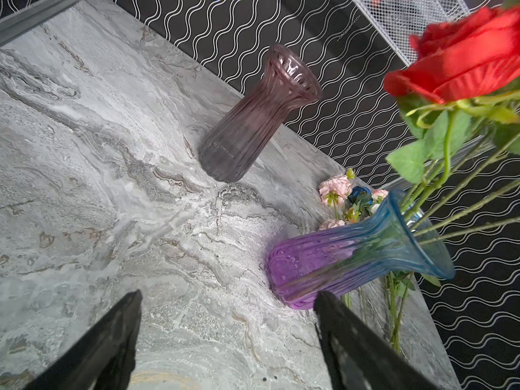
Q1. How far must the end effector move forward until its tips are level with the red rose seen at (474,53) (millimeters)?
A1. around 98 millimeters

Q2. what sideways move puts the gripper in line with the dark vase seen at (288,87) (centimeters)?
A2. 7 centimeters to the right

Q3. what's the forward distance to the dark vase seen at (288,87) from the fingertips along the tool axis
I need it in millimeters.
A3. around 232 millimeters

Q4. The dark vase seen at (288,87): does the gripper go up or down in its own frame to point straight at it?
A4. up

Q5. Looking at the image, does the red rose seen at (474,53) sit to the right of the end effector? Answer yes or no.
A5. yes

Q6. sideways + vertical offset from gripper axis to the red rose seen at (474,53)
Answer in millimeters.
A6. 157 millimeters to the right and 95 millimeters up

